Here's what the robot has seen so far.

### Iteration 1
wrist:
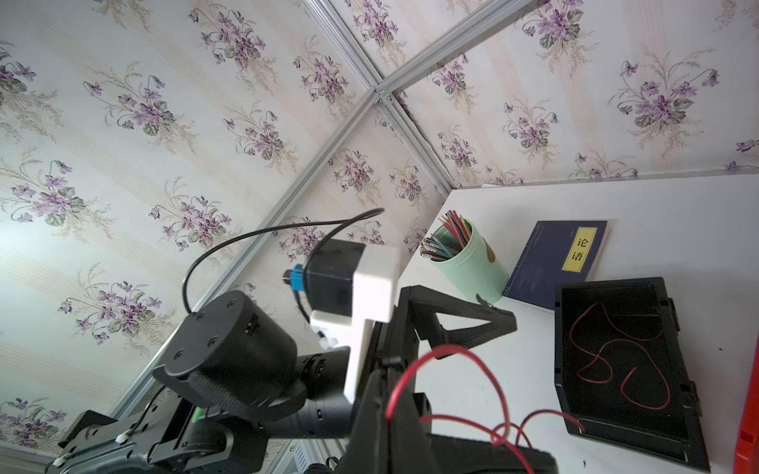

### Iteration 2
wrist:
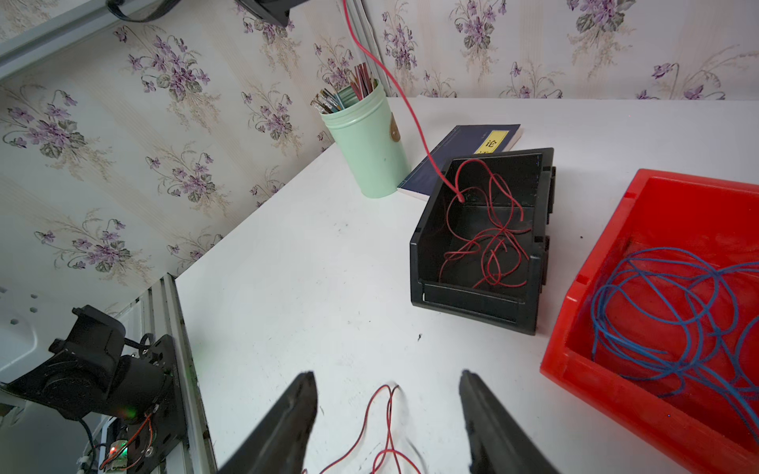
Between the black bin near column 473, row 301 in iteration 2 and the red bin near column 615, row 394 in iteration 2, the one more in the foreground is the red bin.
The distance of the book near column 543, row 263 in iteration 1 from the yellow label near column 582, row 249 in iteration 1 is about 2.7 inches.
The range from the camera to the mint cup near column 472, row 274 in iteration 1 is 20.0 inches.
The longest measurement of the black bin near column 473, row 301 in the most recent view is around 7.2 inches.
